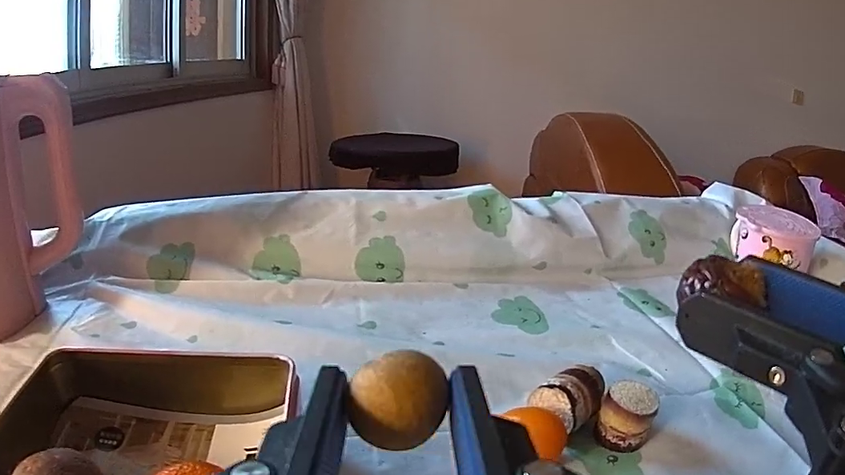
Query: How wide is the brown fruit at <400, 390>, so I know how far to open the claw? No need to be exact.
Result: 1 inch.
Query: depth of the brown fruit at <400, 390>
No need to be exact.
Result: 4 inches.
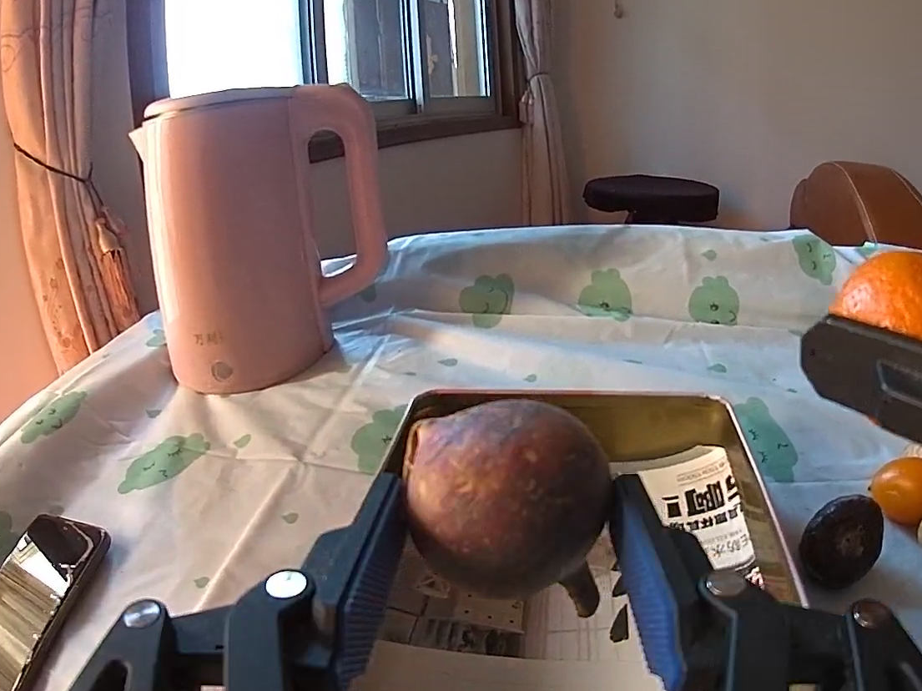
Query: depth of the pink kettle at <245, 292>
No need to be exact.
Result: 13 inches.
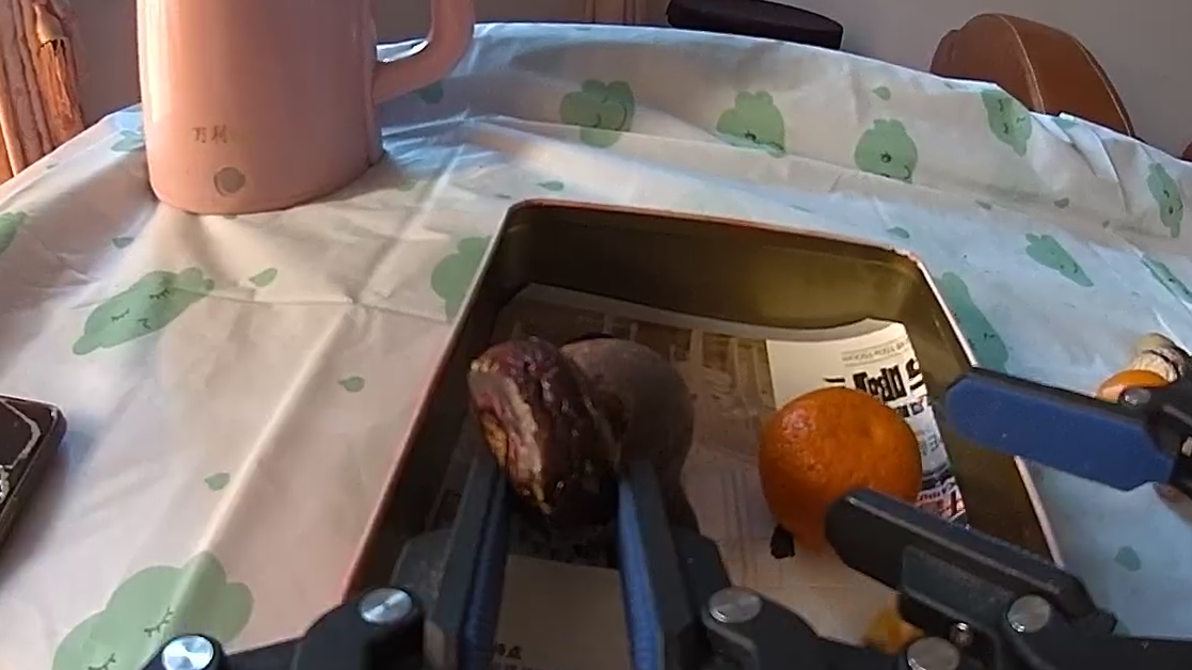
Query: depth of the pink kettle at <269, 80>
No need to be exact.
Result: 11 inches.
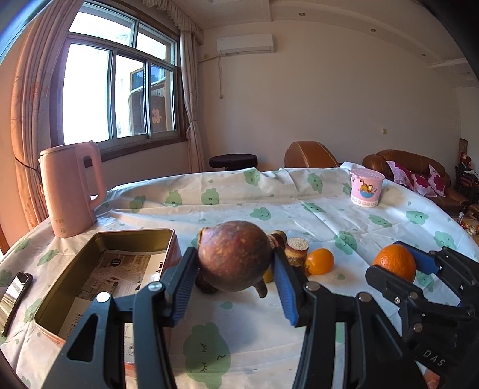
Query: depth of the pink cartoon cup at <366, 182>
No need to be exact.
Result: 14 inches.
